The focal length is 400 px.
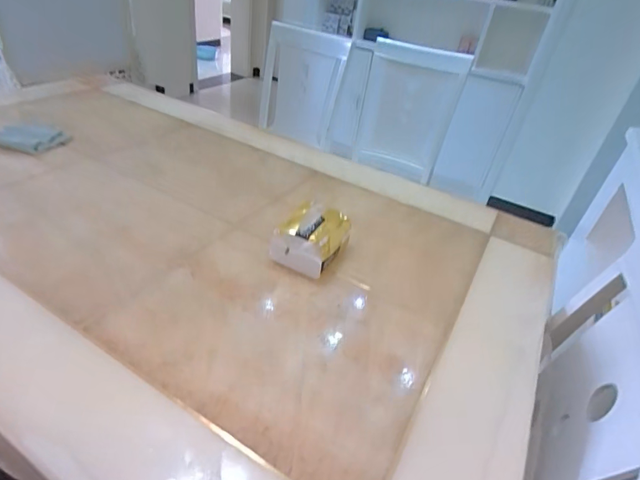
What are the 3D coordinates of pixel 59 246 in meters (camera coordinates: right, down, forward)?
(-0.429, 0.010, 0.649)

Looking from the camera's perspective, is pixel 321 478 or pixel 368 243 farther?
pixel 368 243

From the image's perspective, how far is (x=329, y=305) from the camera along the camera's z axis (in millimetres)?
593

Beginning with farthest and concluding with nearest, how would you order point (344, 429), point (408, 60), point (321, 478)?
point (408, 60) > point (344, 429) > point (321, 478)

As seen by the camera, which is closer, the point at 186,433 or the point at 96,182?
the point at 186,433

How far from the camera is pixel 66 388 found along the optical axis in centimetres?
44.3

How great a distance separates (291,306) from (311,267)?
0.076 meters

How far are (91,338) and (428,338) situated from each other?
44.5cm

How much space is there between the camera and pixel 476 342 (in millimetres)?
576

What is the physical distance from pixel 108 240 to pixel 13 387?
290 millimetres

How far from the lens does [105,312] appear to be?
20.90 inches

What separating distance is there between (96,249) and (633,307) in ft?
2.699

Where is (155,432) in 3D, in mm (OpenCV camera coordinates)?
(-171, 200, 414)

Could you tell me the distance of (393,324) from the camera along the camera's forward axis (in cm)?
57.9

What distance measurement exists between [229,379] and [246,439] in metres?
0.081

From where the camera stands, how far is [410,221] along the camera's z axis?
0.867 metres

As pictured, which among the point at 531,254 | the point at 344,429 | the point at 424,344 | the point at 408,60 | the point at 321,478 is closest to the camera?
the point at 321,478

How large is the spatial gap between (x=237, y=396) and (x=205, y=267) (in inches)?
9.23

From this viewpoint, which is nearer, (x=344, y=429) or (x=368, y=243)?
(x=344, y=429)

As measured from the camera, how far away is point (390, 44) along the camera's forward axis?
1.976 meters

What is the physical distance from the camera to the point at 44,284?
0.567 m

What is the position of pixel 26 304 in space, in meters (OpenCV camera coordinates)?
(-0.398, 0.086, 0.532)

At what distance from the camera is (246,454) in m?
0.406
